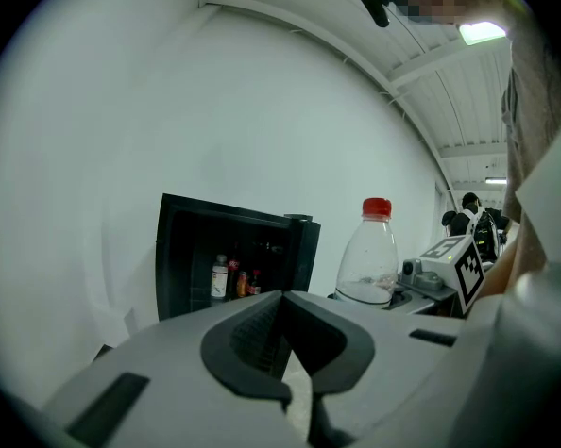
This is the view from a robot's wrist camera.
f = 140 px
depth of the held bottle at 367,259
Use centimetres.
12.3 centimetres.
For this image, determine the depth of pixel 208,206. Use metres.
0.310 metres.
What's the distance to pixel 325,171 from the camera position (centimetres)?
83.9 centimetres.
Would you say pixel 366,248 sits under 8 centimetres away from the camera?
No.
